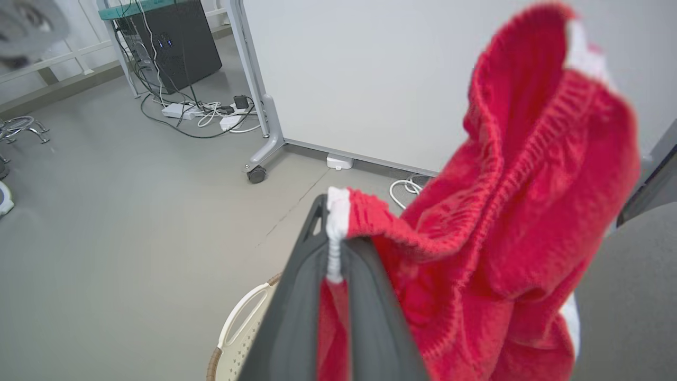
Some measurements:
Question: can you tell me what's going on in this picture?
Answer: a dark gripper is holding a red piece of fabric with white trim above a light-coloured basket, with a whiteboard-like panel on wheels, a black computer and some cables on the floor behind.

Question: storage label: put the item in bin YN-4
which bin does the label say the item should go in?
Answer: the label says it goes in bin YN-4.

Question: What's the range from the camera to the black computer tower @ (169, 48)?
Answer: 59.1 in

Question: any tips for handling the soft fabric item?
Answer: grip it firmly but gently and lift it slowly so it doesn't snag or slip.

Question: Compute the norm of the vector from the power strip @ (230, 122) to the surface at (290, 206).
Answer: 26.6 in

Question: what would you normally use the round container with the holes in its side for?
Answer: holding laundry or other items

